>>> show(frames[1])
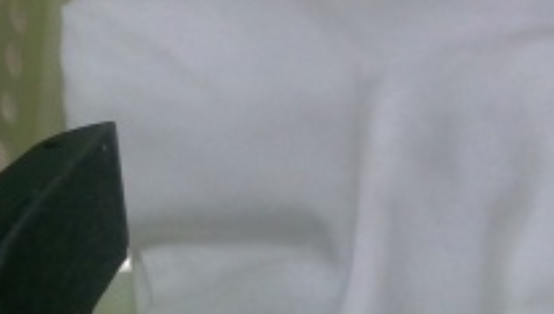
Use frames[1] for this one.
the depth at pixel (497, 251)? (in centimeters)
15.2 cm

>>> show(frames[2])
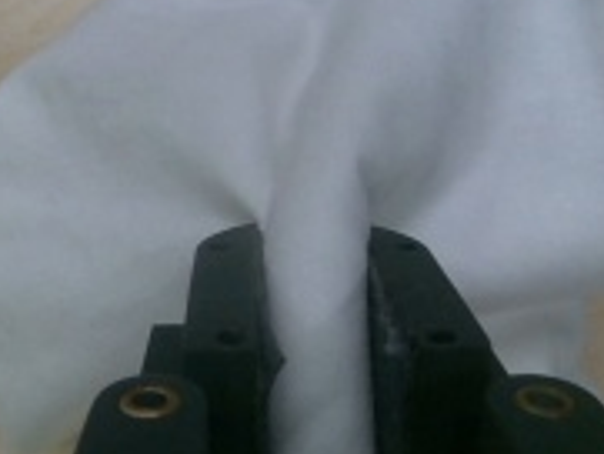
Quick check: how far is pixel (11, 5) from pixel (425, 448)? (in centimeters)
20.5 cm

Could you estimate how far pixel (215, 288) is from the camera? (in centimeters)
8.6 cm

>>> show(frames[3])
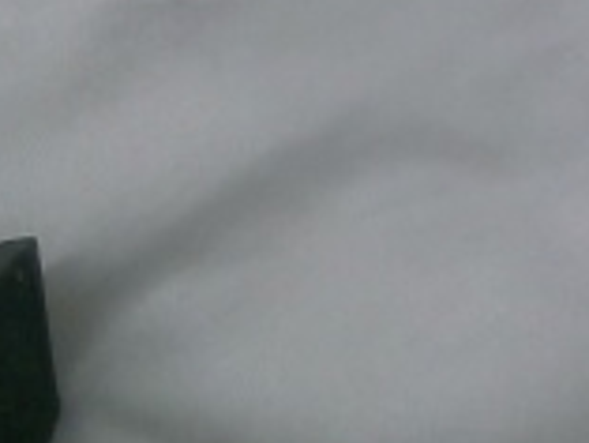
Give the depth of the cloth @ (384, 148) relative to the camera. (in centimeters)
10.6 cm

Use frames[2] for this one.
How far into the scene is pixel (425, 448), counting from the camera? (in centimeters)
7.8 cm

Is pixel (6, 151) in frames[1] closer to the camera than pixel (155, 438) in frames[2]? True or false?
false

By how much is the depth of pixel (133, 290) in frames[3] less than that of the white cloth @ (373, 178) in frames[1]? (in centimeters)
5.7 cm

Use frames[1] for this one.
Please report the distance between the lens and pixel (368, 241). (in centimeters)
14.8 cm

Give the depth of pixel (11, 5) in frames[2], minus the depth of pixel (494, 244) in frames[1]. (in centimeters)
7.3 cm

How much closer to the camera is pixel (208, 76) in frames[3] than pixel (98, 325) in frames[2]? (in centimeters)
2.1 cm

